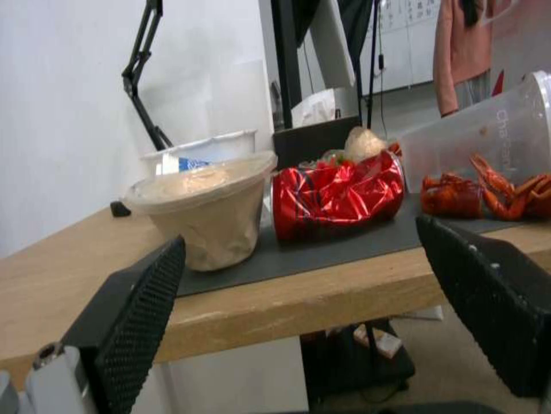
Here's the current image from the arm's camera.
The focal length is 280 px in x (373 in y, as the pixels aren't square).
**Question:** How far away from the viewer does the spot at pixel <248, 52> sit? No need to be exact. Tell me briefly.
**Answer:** It's about 778 millimeters away.

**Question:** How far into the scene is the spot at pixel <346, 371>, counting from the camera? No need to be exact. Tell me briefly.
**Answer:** Looks like 1085 millimeters.

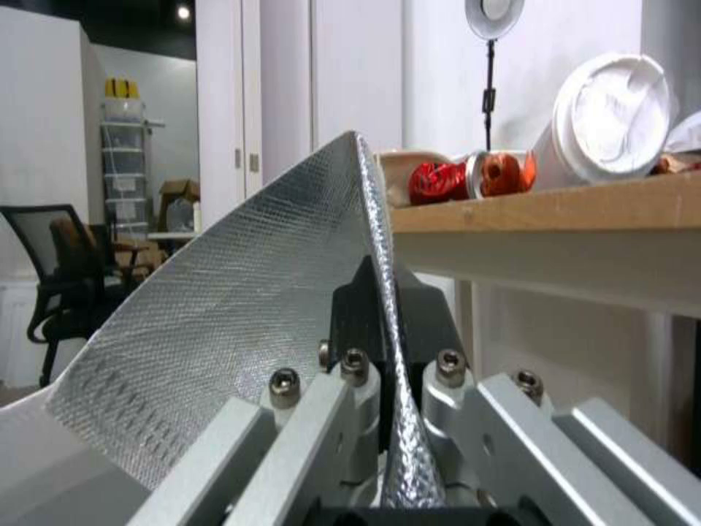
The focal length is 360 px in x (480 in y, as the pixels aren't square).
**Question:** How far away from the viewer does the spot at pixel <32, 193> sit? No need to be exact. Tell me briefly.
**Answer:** It's about 2758 millimeters away.

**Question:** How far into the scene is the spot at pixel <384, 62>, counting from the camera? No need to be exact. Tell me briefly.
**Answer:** Looks like 1474 millimeters.

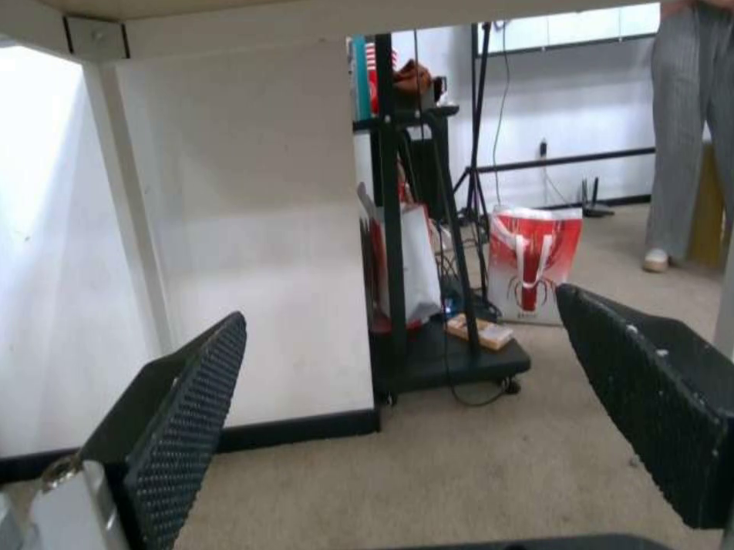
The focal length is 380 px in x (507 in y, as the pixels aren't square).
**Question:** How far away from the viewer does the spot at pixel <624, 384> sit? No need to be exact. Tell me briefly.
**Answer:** It's about 91 millimeters away.

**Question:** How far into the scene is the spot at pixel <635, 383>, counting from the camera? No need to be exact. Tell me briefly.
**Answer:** Looks like 87 millimeters.

